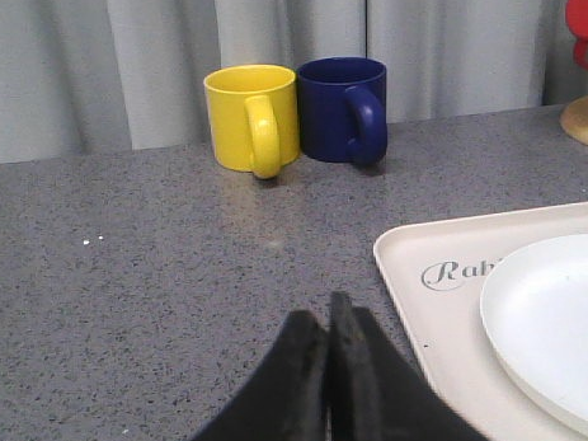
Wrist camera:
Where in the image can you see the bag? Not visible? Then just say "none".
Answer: none
